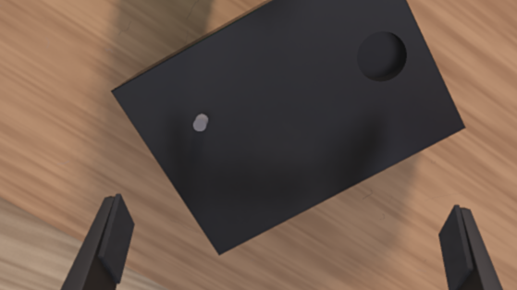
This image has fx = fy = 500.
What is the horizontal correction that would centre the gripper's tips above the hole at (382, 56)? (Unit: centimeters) 5.1
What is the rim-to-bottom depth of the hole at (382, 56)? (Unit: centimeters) 0.8
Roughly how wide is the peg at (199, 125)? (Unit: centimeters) 0.4
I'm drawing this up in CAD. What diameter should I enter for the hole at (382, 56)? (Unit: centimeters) 1.7
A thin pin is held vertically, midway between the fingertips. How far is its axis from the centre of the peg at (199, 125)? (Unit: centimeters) 3.2
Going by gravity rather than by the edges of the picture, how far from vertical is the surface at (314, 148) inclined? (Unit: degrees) 90
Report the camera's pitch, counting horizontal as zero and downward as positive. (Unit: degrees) 72
